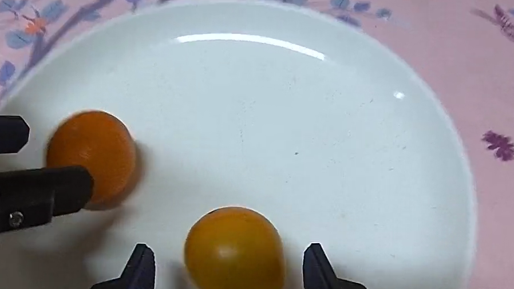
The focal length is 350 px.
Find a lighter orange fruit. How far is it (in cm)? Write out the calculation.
Location: (233, 257)
Edge pixels: (186, 238), (286, 274)
Apparent size = sqrt((286 - 186)^2 + (274 - 238)^2) = 106 px
Real size ≈ 3.9 cm
Depth = focal length * real size / apparent size = 350 * 3.9 / 106 = 12.9 cm
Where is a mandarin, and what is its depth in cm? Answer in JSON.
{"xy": [93, 157], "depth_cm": 14.6}
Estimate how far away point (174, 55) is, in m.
0.227
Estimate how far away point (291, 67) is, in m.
0.215
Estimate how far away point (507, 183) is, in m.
0.165
